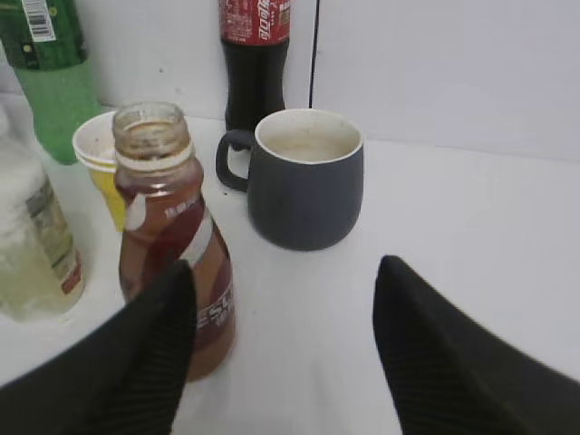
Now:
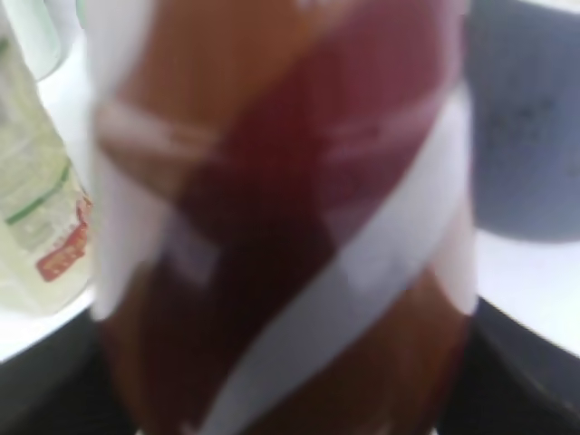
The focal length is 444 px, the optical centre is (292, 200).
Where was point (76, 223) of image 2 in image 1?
[76, 264]
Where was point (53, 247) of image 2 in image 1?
[68, 277]
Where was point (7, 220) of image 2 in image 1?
[52, 265]
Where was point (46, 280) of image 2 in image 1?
[65, 293]
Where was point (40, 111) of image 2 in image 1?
[63, 216]
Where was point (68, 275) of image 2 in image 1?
[74, 290]
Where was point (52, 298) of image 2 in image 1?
[66, 302]
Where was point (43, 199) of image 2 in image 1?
[64, 255]
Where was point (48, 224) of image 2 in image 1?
[67, 265]
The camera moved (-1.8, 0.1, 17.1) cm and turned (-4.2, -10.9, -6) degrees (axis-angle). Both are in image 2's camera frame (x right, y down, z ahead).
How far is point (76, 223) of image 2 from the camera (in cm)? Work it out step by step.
Same point in image 1: (76, 264)
Lens distortion: small
Corrected for the turn = (76, 264) rotated by (4.2, 10.9, 6) degrees = (170, 211)
Disparity in x = 170 - 76 = 94 px
Pixels from centre = 170 - 292 = -122 px
Depth = (focal length * move right - pixels from centre * move ahead) / disparity = (444 * (-1.8) - (-122) * 17.1) / 94 = (-799.2 - (-2086.2)) / 94 = 1287 / 94 = 13.7 cm
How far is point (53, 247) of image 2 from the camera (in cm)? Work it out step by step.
Same point in image 1: (68, 277)
Lens distortion: small
Corrected for the turn = (68, 277) rotated by (4.2, 10.9, 6) degrees = (162, 222)
Disparity in x = 162 - 53 = 109 px
Pixels from centre = 162 - 292 = -130 px
Depth = (focal length * move right - pixels from centre * move ahead) / disparity = (444 * (-1.8) - (-130) * 17.1) / 109 = (-799.2 - (-2223)) / 109 = 1423.8 / 109 = 13.1 cm
